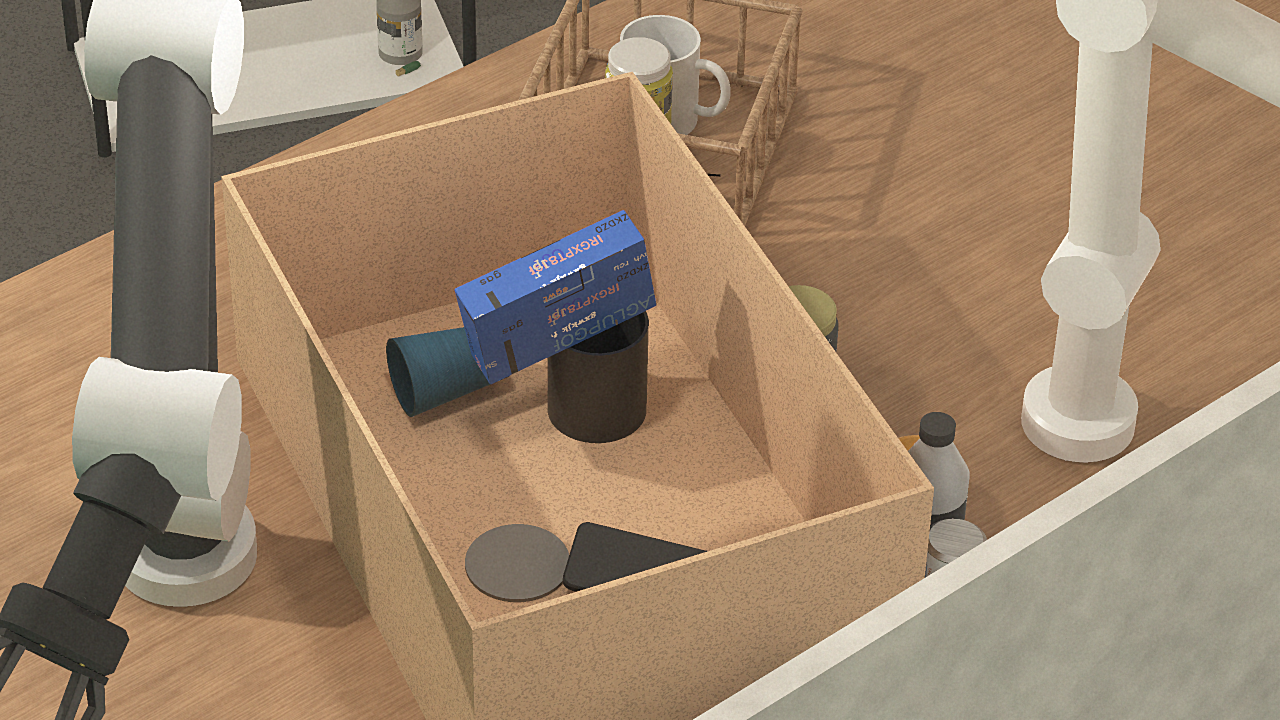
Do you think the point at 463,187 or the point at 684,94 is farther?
the point at 684,94

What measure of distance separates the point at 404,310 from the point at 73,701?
0.792m

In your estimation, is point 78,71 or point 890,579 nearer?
point 890,579

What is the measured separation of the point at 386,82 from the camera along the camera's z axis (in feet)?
15.367

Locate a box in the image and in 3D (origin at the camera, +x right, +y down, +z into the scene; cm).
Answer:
(556, 296), at (-7.3, -5.5, 288.1)

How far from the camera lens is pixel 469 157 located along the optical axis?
3.036 m

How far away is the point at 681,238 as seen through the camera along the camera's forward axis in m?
3.039

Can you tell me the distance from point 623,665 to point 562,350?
397mm

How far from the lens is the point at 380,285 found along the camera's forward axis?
3.091 m

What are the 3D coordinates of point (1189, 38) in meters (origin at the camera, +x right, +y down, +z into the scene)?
(0.448, -0.262, 2.691)

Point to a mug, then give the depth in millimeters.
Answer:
(601, 384), 2955 millimeters

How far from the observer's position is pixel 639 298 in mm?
2937

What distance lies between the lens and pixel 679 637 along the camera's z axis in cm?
264.3

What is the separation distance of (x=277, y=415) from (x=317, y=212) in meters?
0.188

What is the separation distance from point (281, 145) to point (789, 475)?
5.968 ft

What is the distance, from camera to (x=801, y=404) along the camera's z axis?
2866mm

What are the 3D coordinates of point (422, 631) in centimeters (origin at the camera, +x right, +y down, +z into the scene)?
(-17.7, 22.1, 268.5)

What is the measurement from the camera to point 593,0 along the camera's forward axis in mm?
4865
